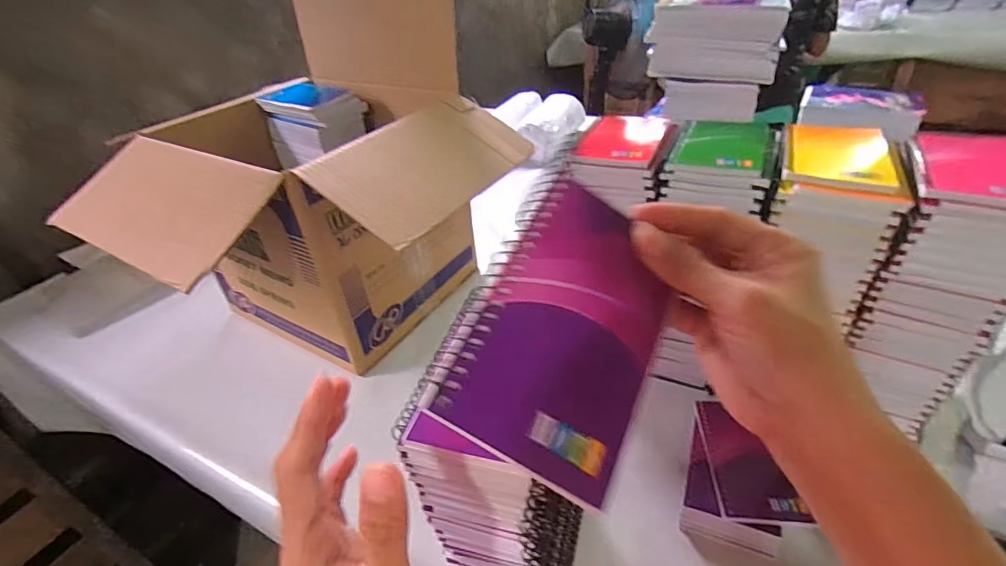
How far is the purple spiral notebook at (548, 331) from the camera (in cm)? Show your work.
Endpoints: (624, 215), (497, 456)
Real size ≈ 12.0 cm
Apparent size = √((624 − 497)² + (456 − 215)²) = 272 px
Focal length ≈ 480 px
Depth = focal length × real size ÷ apparent size = 480 × 12.0 ÷ 272 = 21.2 cm
